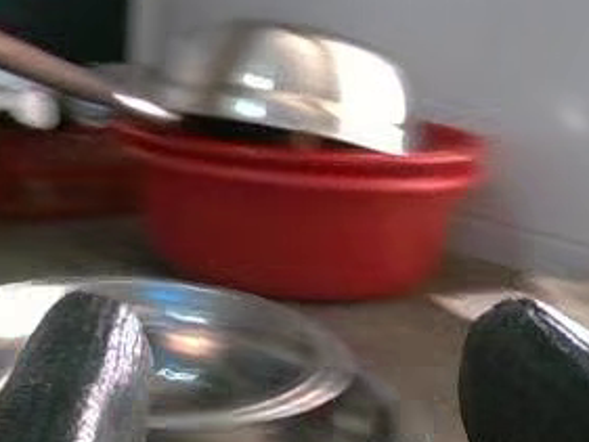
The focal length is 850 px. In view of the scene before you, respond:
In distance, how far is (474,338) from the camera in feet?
0.332

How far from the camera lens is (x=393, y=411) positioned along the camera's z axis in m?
0.345

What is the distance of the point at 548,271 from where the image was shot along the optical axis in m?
0.721

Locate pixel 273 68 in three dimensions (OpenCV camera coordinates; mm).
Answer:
(-16, -103, 586)

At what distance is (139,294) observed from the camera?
15.53 inches

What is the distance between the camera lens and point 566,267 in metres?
0.710

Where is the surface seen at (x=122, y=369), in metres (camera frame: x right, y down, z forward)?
(-0.017, 0.015, 0.083)

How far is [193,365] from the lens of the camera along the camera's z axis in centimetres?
36.4

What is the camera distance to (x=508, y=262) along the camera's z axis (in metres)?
0.744

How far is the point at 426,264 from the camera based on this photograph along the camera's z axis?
63.9 cm

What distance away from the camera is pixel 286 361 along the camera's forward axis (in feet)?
1.143

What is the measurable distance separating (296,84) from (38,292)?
265 millimetres

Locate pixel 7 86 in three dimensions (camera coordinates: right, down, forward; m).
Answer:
(-0.199, -0.092, 0.581)

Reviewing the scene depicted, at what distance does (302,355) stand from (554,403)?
269 millimetres

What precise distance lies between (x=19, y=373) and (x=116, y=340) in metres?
0.012
